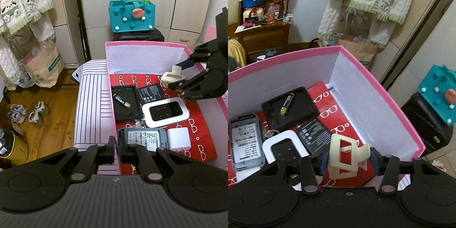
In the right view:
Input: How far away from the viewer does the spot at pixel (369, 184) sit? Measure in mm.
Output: About 165 millimetres
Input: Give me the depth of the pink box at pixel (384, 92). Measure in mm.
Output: About 174 millimetres
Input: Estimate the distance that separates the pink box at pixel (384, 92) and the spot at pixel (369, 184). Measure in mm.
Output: About 132 millimetres
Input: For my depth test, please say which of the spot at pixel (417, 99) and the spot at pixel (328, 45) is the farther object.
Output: The spot at pixel (328, 45)
